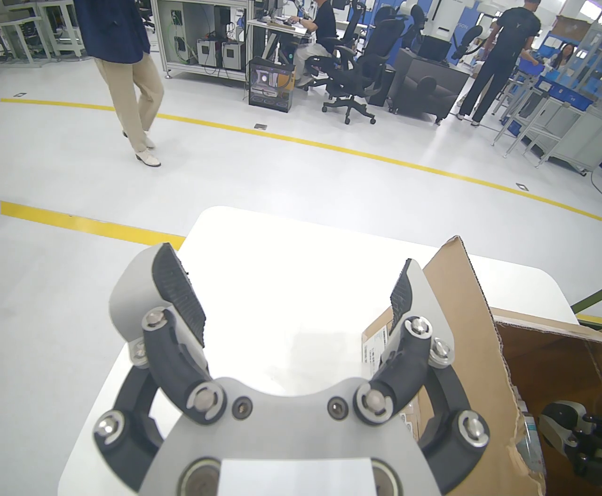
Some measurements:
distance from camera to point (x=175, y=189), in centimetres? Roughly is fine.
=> Its depth is about 148 cm.
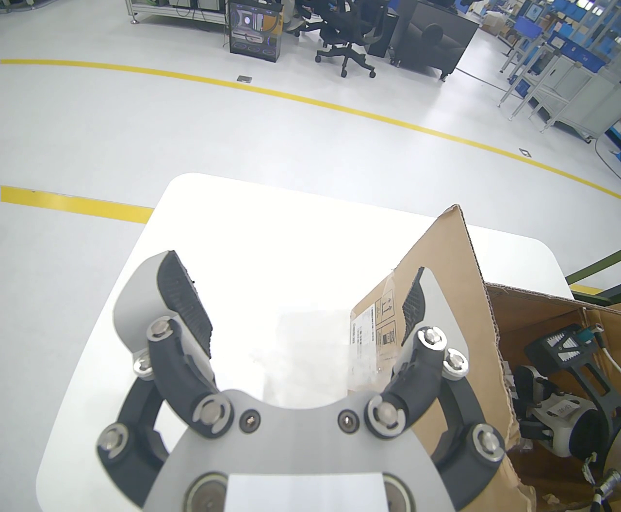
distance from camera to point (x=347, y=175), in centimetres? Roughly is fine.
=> Its depth is about 152 cm.
